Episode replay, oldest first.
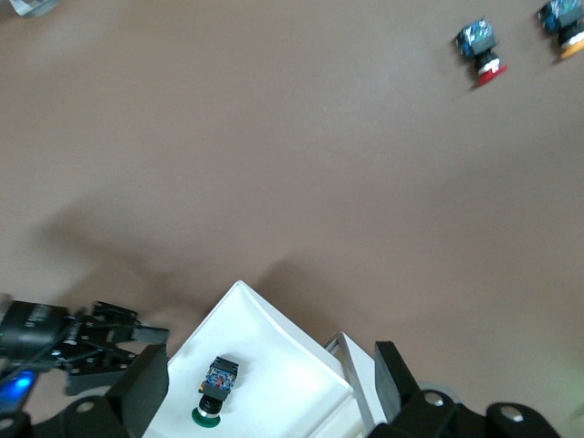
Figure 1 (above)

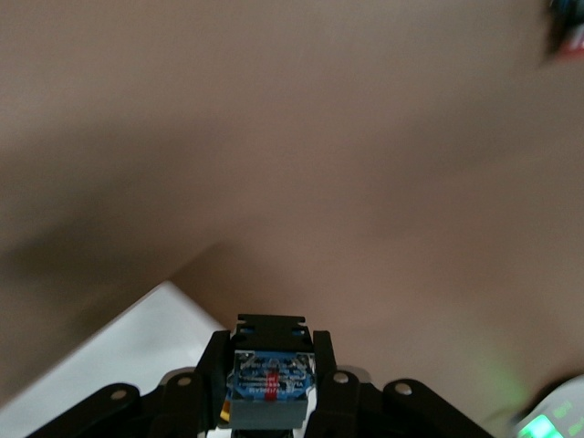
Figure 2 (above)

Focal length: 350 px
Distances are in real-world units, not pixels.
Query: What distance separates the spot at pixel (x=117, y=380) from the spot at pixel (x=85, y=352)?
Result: Straight-line distance, the spot at pixel (x=117, y=380) to the spot at pixel (x=85, y=352): 4.4 cm.
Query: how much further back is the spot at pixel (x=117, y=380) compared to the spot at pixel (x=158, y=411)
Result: The distance from the camera to the spot at pixel (x=117, y=380) minus the distance to the spot at pixel (x=158, y=411) comes out to 23.8 cm.
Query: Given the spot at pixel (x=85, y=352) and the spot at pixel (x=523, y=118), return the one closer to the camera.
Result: Weighing the spot at pixel (x=85, y=352) against the spot at pixel (x=523, y=118) for camera distance, the nearer is the spot at pixel (x=85, y=352).
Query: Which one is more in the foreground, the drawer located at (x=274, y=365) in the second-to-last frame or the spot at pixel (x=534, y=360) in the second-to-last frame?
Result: Looking at the drawer located at (x=274, y=365) in the second-to-last frame and the spot at pixel (x=534, y=360) in the second-to-last frame, what sits nearer the lens is the drawer located at (x=274, y=365) in the second-to-last frame.
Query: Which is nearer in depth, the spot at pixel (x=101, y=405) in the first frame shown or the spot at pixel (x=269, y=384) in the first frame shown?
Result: Between the spot at pixel (x=101, y=405) in the first frame shown and the spot at pixel (x=269, y=384) in the first frame shown, the lens is nearest to the spot at pixel (x=101, y=405) in the first frame shown.
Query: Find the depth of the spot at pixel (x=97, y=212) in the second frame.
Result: Seen from the camera, the spot at pixel (x=97, y=212) in the second frame lies at a depth of 35.6 cm.
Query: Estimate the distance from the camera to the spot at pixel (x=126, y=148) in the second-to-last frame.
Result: The camera sees the spot at pixel (x=126, y=148) in the second-to-last frame at a depth of 52.2 cm.
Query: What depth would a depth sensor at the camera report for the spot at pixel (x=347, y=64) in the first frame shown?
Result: The range from the camera to the spot at pixel (x=347, y=64) in the first frame shown is 50.6 cm.
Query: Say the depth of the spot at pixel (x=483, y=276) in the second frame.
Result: Looking through the camera, the spot at pixel (x=483, y=276) in the second frame is about 45.3 cm away.
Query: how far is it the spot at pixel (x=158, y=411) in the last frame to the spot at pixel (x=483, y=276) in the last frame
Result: The 3D distance between the spot at pixel (x=158, y=411) in the last frame and the spot at pixel (x=483, y=276) in the last frame comes to 45.1 cm.
